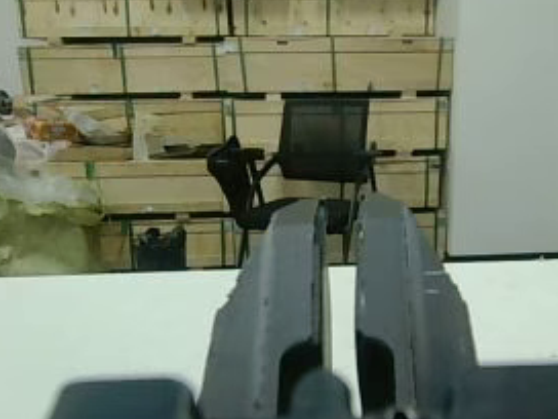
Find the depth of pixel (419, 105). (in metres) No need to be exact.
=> Pixel (419, 105) sits about 2.99 metres away.
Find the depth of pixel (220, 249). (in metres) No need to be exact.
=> Pixel (220, 249) sits about 3.26 metres away.
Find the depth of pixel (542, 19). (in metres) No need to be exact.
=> Pixel (542, 19) sits about 2.69 metres away.
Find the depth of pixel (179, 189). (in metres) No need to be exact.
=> Pixel (179, 189) sits about 3.20 metres away.
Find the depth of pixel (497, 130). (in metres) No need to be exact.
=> Pixel (497, 130) sits about 2.81 metres away.
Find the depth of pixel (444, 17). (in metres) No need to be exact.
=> Pixel (444, 17) sits about 2.96 metres away.
